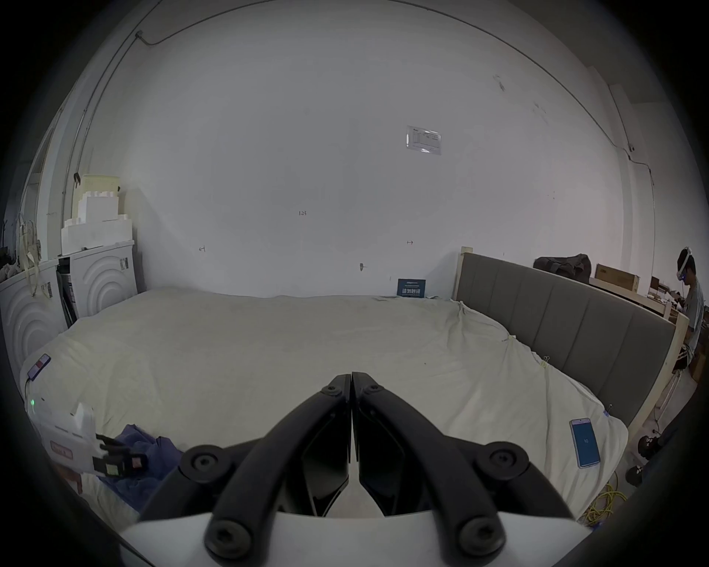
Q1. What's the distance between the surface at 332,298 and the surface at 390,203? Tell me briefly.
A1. My estimate is 617 millimeters.

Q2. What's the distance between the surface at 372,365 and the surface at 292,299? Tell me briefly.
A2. My estimate is 640 millimeters.

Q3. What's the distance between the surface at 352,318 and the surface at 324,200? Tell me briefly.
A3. My estimate is 647 millimeters.

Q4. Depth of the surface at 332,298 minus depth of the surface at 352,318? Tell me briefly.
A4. It's 240 millimeters farther away.

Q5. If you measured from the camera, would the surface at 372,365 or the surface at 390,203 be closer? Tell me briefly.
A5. the surface at 372,365

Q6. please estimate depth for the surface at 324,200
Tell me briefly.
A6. Roughly 1075 millimeters.

